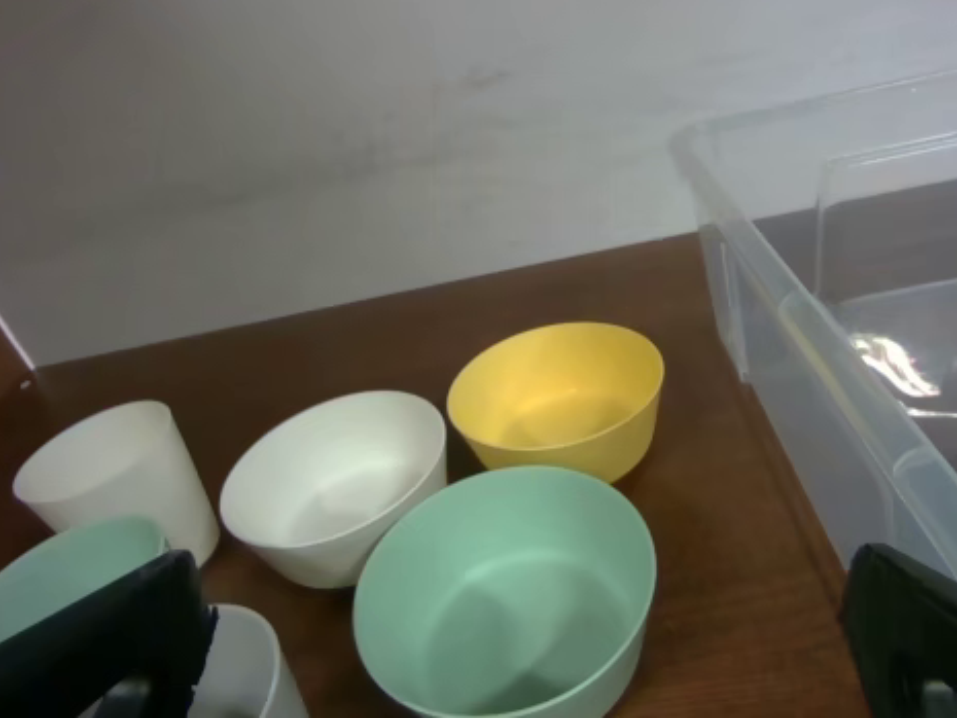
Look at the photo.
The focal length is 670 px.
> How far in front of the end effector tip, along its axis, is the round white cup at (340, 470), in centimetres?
25 centimetres
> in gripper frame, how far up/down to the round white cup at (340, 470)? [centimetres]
16 centimetres down
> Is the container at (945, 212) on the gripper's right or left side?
Right
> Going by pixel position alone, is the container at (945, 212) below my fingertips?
No
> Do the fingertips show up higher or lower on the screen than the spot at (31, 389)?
Lower
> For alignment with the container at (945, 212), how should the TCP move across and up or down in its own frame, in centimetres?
27 centimetres right, 4 centimetres down
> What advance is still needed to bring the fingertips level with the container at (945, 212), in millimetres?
358 millimetres
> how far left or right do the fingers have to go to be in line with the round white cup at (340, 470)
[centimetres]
11 centimetres left
